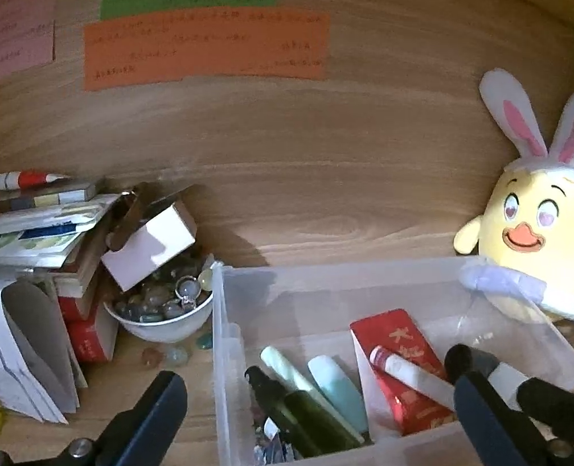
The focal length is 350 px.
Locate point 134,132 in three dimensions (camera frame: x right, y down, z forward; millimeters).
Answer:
(-135, -91, 280)

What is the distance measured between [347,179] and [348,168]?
0.01 meters

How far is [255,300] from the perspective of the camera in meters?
0.28

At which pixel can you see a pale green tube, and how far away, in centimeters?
[290, 368], 25.0 centimeters

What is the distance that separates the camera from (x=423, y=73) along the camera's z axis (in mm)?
300

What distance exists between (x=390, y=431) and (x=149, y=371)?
0.656ft

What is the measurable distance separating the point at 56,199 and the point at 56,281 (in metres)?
0.07

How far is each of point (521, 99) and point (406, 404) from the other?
0.32 m

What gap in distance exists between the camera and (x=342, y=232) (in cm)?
37.1

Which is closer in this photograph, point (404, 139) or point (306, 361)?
point (306, 361)

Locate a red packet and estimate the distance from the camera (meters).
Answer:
[398, 342], 0.260 meters

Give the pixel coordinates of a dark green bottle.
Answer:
[310, 420]

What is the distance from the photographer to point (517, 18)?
0.890 ft

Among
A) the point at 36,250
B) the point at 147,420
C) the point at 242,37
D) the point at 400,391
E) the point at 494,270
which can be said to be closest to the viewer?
the point at 147,420

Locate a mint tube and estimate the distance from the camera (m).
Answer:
[337,392], 0.233 m

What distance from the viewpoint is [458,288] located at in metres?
0.31

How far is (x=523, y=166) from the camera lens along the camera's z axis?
0.30 meters

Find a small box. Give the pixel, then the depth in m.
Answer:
(150, 247), 0.253 m

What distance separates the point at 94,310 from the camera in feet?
0.81

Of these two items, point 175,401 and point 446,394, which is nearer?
point 175,401

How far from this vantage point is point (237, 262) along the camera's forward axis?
36.1cm

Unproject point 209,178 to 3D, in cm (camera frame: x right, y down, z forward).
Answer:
(-7.2, -5.1, 31.6)
